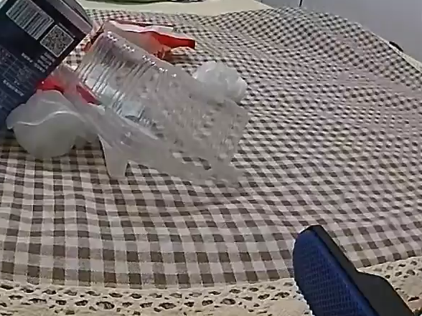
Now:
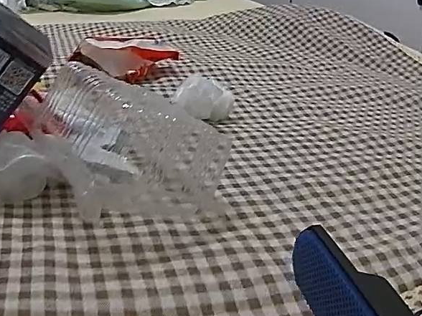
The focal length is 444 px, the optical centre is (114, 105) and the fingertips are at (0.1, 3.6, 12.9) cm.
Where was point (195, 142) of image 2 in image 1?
[211, 120]
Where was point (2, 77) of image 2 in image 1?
[45, 39]
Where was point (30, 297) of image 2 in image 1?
[64, 235]
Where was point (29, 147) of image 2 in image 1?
[64, 105]
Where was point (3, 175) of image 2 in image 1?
[37, 130]
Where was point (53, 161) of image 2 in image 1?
[87, 119]
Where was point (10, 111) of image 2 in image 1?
[47, 73]
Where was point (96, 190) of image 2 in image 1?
[125, 149]
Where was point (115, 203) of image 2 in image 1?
[142, 161]
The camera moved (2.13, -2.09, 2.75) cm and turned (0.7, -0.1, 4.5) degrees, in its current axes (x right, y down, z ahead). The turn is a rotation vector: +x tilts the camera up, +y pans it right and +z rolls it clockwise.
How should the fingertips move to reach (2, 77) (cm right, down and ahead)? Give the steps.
Match in image 1: (45, 39)
Lens distortion: small
Without the rotation = (45, 39) rotated by (-0.7, 0.1, -4.5) degrees = (41, 50)
Parallax in x = 41 - 2 = 39 px
Pixels from centre = 41 - 114 = -73 px
Depth = (focal length × move right - pixels from centre × move ahead) / parallax = (444 × 2.13 - (-73) × 2.75) / 39 = (945.72 - (-200.75)) / 39 = 1146.47 / 39 = 29.4 cm
Right of the camera ≈ -7.6 cm
Down from the camera ≈ -1.9 cm
Offset = (right, down, depth) - fingertips = (-7.6, -1.9, 29.4) - (0.1, 3.6, 12.9) = (-7.7, -5.5, 16.5) cm
Between the fingers? no
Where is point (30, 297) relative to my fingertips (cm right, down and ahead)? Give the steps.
Match in image 1: (64, 235)
Lens distortion: too large to triangulate
Depth by eye ≈ 20.7 cm
Right of the camera ≈ -4.3 cm
Down from the camera ≈ 9.8 cm
Offset = (right, down, depth) - fingertips = (-4.3, 9.8, 20.7) - (0.1, 3.6, 12.9) = (-4.4, 6.2, 7.8) cm
Between the fingers? no
